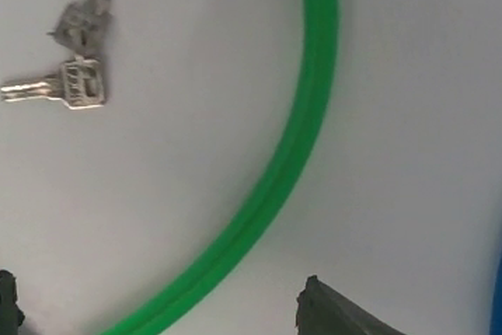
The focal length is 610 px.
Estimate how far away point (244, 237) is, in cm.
22.0
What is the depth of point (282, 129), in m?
0.23
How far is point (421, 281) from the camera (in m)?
0.23
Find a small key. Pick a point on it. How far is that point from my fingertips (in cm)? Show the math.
Where the fingertips would meet: pixel (158, 289), depth ≈ 14.9 cm
Small key: pixel (75, 86), depth ≈ 22.7 cm
Forward = object depth - fingertip depth = 22.7 - 14.9 = 7.8 cm
Right of the fingertips ≈ -3.2 cm
Down from the fingertips ≈ -6.7 cm
Distance = √(forward² + right² + down²) = √(7.8² + (-3.2)² + (-6.7)²) = 10.8 cm
